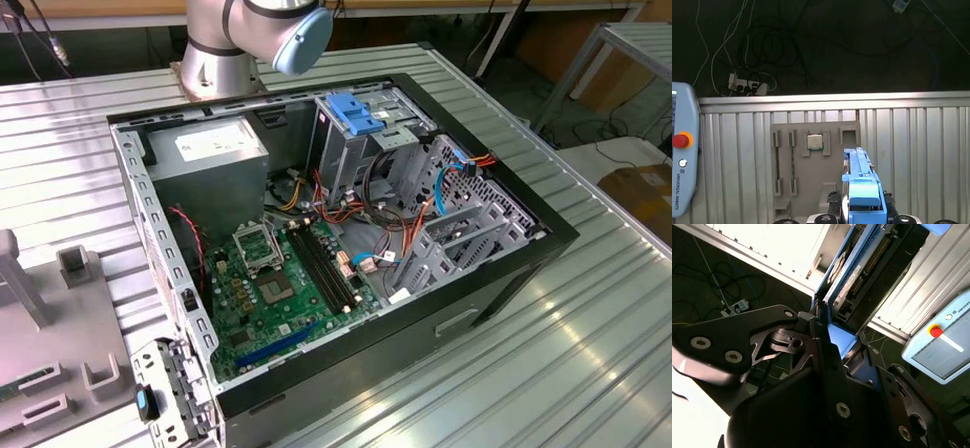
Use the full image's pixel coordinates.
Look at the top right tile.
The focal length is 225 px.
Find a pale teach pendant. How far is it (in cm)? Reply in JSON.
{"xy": [679, 154], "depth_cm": 47.8}
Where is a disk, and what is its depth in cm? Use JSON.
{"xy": [862, 187], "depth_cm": 13.2}
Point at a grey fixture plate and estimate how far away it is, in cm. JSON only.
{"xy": [814, 175], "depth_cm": 51.6}
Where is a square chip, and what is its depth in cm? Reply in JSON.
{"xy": [814, 141], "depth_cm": 50.1}
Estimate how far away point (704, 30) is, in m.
1.32
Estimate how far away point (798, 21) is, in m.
1.31
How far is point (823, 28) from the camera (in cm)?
131.5
